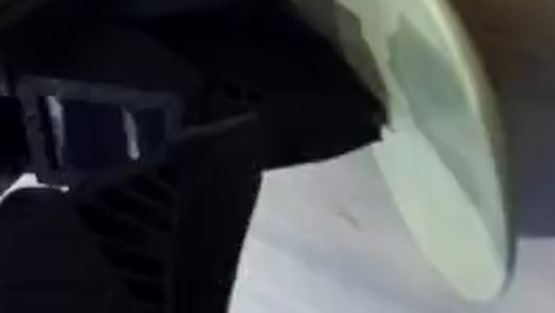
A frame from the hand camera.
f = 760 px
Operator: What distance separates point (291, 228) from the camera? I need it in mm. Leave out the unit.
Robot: 359
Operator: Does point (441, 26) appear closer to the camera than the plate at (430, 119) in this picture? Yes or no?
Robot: yes
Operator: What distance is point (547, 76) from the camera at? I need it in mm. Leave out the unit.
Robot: 207
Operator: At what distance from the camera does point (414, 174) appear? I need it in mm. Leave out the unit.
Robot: 242
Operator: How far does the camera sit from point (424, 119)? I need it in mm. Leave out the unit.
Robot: 215
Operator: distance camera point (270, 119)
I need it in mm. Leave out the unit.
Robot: 234
